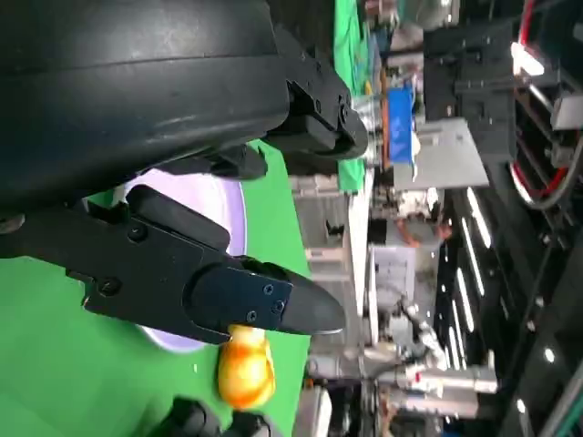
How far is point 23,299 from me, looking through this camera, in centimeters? Around 18.7 centimeters.
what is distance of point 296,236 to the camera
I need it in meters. Point 296,236 sits about 0.726 meters away.
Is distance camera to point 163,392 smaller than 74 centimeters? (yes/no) Yes.
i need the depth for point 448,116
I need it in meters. That's 2.467 meters.
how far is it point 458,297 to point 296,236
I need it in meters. Approximately 5.686 meters.
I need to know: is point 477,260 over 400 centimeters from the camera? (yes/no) Yes.
